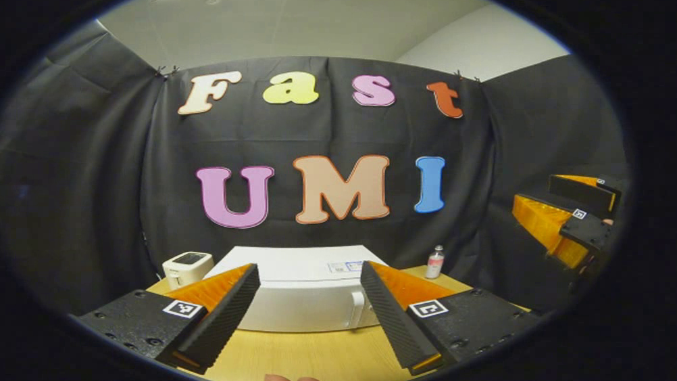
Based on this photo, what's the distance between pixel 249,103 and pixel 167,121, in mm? 356 mm
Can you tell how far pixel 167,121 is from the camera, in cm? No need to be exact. 61 cm
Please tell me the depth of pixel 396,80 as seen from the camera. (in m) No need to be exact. 0.77 m
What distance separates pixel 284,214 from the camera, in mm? 716 mm
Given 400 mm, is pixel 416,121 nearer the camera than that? No
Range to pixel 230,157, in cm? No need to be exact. 67 cm
